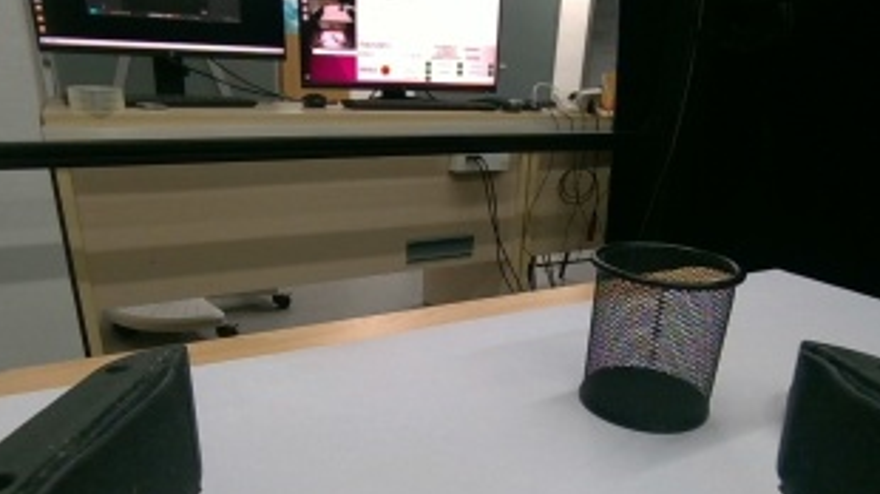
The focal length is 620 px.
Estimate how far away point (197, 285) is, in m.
1.47
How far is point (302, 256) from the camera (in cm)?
156.3
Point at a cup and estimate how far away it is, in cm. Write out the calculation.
Position in the image: (662, 336)
Opposite edges: (592, 322), (719, 351)
Size in the image = √((719 − 592)² + (351 − 322)²) = 130 px
Real size ≈ 7.4 cm
Depth = focal length × real size ÷ size in the image = 620 × 7.4 ÷ 130 = 35.3 cm
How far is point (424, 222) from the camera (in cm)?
167.6
